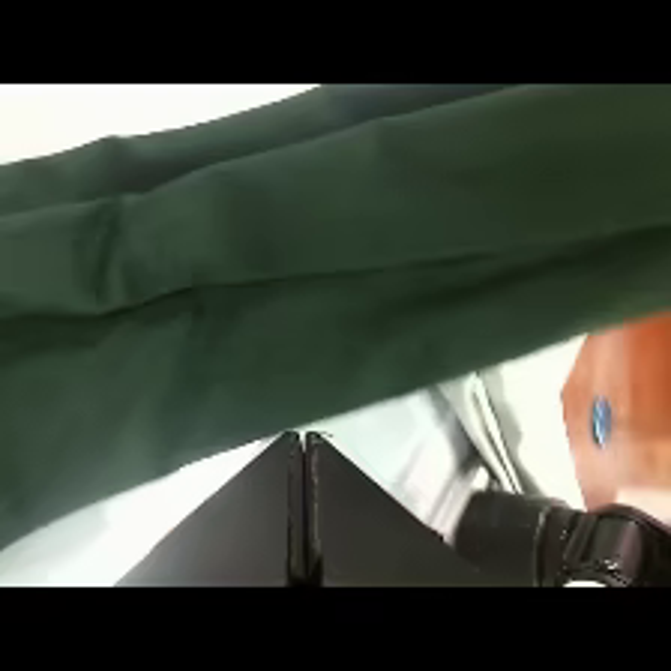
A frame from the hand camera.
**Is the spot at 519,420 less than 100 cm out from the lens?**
yes

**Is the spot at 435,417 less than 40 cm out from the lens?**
no

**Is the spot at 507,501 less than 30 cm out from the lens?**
no

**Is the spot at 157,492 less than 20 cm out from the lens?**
no

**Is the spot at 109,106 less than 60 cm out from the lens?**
yes

